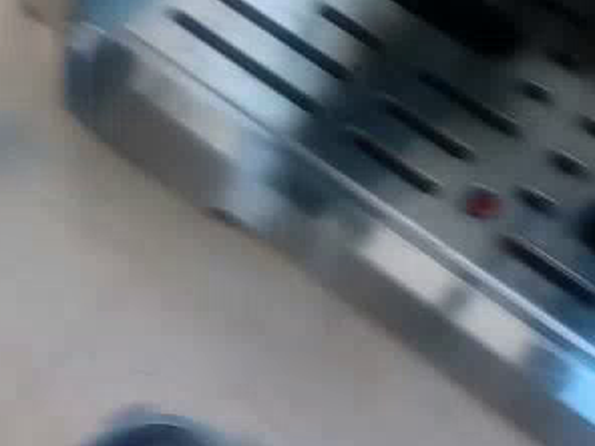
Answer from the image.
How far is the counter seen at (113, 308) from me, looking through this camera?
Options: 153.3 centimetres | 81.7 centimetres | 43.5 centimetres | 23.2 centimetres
43.5 centimetres
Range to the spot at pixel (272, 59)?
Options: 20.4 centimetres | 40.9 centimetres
40.9 centimetres
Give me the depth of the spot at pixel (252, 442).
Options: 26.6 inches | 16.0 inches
16.0 inches
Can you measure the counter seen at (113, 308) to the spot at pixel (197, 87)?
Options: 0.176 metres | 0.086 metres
0.086 metres
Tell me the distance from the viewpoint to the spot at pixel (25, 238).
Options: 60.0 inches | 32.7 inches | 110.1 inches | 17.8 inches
17.8 inches
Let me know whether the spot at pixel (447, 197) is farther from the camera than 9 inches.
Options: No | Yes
Yes
